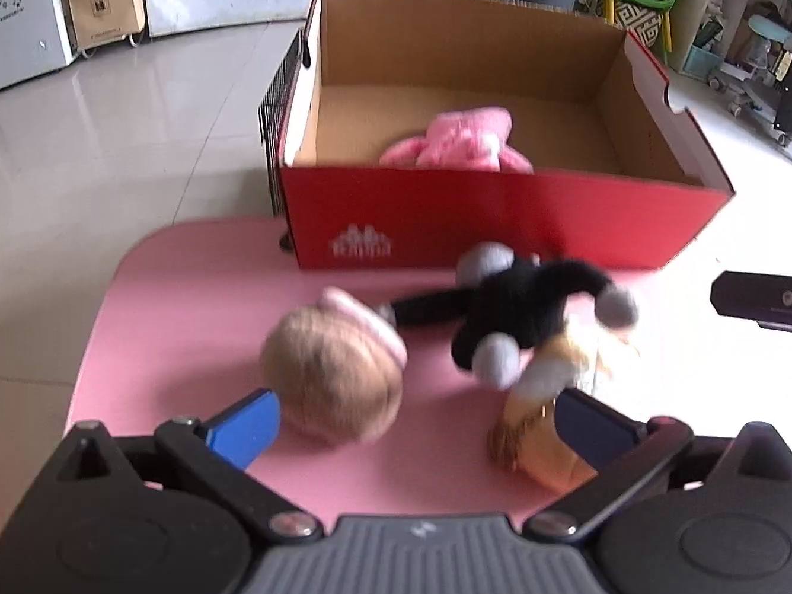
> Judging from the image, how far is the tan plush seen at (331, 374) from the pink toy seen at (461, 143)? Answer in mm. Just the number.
213
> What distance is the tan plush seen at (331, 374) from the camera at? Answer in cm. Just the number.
20.8
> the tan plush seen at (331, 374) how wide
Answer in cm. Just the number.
7.9
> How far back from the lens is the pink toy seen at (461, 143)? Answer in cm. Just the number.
33.2
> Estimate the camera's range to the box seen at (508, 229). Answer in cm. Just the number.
29.1
